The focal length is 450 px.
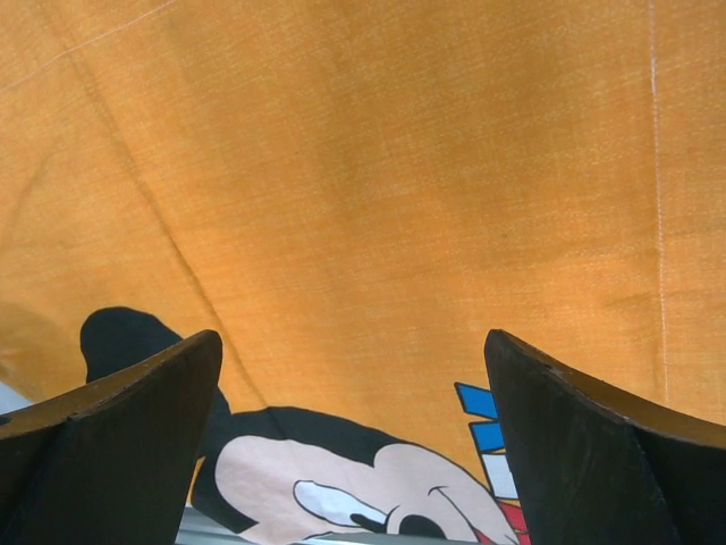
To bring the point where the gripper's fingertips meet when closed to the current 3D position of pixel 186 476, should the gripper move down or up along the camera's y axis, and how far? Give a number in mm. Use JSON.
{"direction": "down", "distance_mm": 34}

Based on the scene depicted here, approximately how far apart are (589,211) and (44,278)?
35.2 cm

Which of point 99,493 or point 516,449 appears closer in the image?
point 99,493

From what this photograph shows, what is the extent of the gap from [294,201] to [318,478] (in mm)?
226

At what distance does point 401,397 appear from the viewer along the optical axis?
26.5 cm

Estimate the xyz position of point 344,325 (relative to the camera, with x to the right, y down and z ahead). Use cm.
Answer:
(-1.0, 2.7, 25.0)

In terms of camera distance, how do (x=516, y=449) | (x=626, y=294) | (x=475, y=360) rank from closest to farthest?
(x=516, y=449) < (x=626, y=294) < (x=475, y=360)

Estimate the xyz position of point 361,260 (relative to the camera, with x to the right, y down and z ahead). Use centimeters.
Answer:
(-0.1, -0.8, 22.4)

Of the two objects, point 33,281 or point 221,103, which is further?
point 33,281

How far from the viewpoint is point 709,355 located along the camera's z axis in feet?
0.627

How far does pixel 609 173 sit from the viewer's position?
16.7 centimetres

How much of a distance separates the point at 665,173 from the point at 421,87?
0.096 meters

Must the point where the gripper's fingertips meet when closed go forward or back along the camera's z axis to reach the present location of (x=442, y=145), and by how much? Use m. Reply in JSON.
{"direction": "forward", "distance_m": 0.033}

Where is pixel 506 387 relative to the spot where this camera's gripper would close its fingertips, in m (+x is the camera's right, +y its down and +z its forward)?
(0.046, 0.012, -0.020)

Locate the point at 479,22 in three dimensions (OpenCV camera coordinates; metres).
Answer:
(0.041, -0.090, 0.156)

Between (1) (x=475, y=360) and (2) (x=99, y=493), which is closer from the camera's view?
(2) (x=99, y=493)

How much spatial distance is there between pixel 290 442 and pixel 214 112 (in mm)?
231

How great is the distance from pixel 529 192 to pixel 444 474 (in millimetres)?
197

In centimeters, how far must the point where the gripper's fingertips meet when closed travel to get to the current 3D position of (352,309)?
9.3

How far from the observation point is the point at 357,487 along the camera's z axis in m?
0.328

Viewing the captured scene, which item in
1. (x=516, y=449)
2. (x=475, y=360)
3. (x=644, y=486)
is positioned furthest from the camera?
(x=475, y=360)

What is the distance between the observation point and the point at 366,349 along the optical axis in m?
0.253

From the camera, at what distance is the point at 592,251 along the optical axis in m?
0.184

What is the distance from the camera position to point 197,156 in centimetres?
22.3

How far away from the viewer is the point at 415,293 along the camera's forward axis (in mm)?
224

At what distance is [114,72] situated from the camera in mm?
214

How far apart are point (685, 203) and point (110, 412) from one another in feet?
0.639
